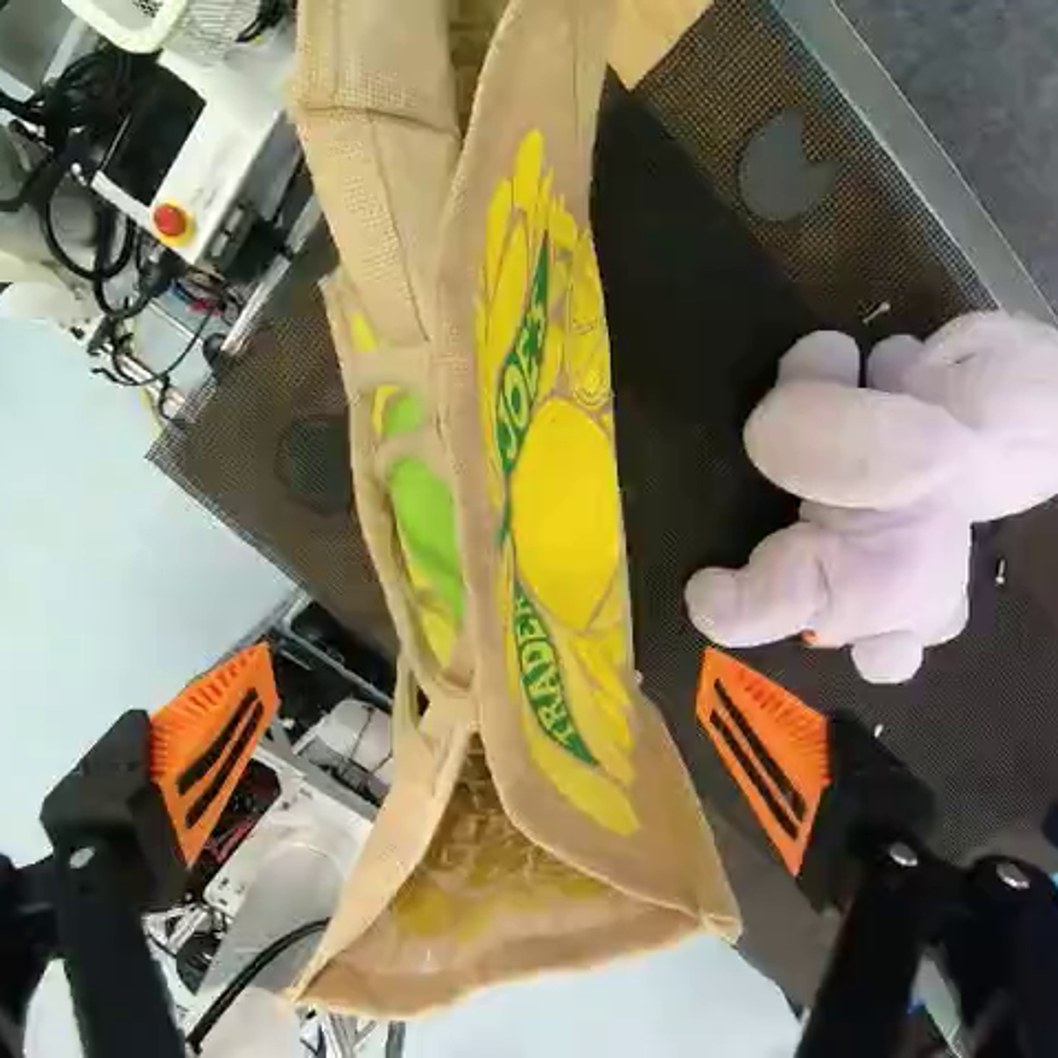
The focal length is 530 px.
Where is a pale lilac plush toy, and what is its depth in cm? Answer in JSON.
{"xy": [984, 419], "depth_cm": 29.4}
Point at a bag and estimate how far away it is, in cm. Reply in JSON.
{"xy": [538, 843], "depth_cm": 22.4}
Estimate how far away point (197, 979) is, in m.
0.784
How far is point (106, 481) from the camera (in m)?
1.142
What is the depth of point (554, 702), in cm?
30.2
